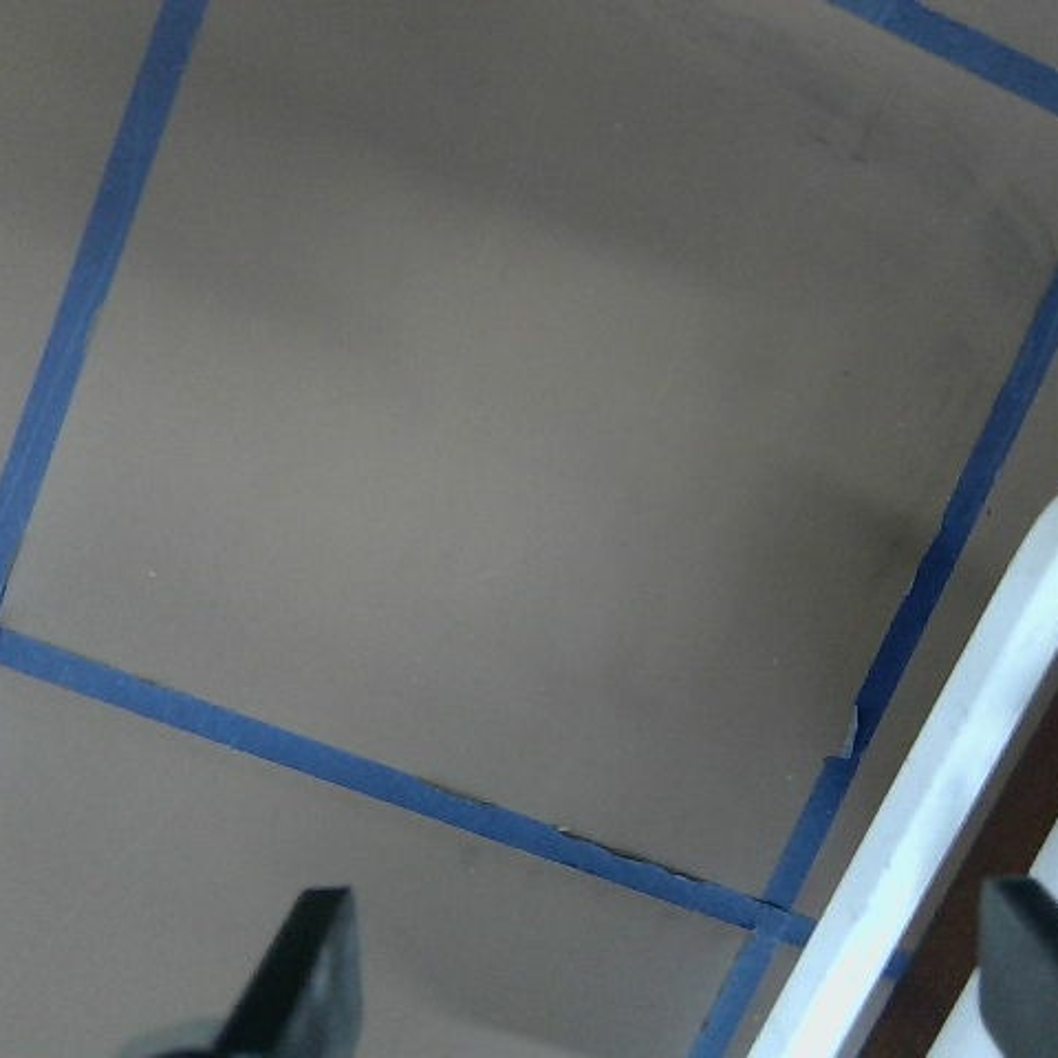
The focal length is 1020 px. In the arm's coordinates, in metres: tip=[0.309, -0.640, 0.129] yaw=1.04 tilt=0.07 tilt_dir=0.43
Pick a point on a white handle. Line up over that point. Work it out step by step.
White handle: at (988, 706)
Where the gripper would land: (602, 676)
Gap right in the picture ≈ 0.046 m
Gap up in the picture ≈ 0.035 m, after correcting for the viewing angle (in raw pixels, the point is below the landing spot)
Picture right, in the arm's axes = (cos(yaw), sin(yaw)) = (cos(1.04), sin(1.04)) = (0.506, 0.862)
Picture up, in the arm's axes = (-sin(yaw), cos(yaw)) = (-0.862, 0.506)
Move = gap right × picture right + gap up × picture up = 0.046 × (0.506, 0.862) + 0.035 × (-0.862, 0.506) = (-0.007, 0.057) m
Goal = tip + move = (0.309, -0.640) + (-0.007, 0.057) = (0.302, -0.583) m
Distance to move = √((-0.007)² + 0.057²) = 0.057 m
Lined up to begin with (within 0.02 m)? 0.057 ≥ 0.02, so no
